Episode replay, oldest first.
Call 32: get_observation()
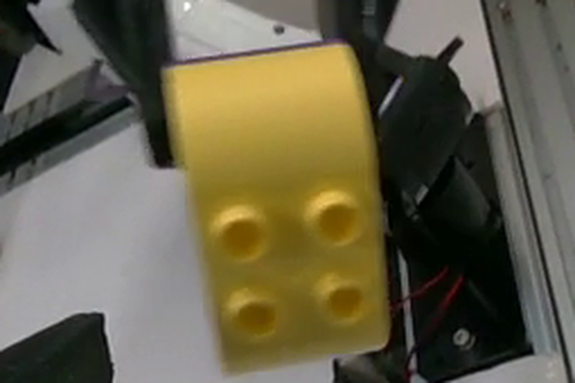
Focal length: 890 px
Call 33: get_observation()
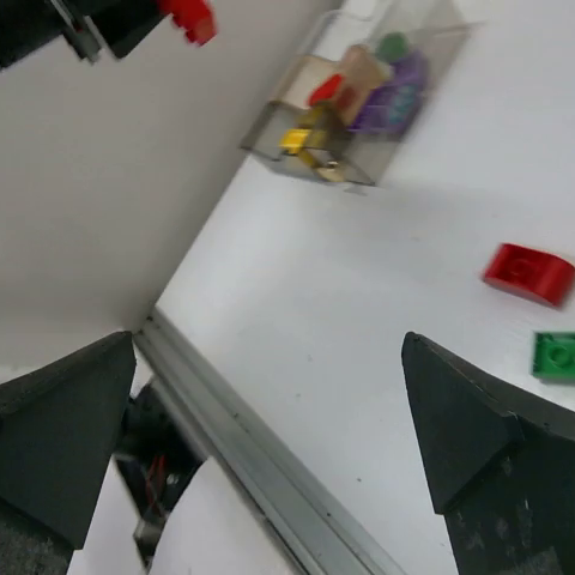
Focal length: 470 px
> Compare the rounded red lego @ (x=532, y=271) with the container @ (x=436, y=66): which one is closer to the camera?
the rounded red lego
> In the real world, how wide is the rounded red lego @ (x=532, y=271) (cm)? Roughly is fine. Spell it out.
four centimetres
